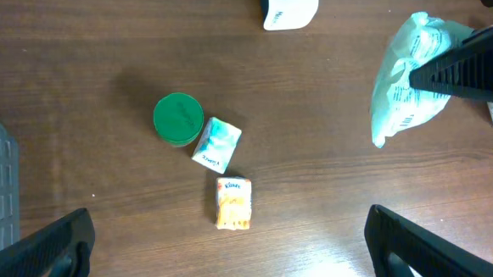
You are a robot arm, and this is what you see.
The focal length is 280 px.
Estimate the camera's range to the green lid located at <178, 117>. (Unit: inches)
~14.3 in

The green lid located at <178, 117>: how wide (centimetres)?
~6.6 cm

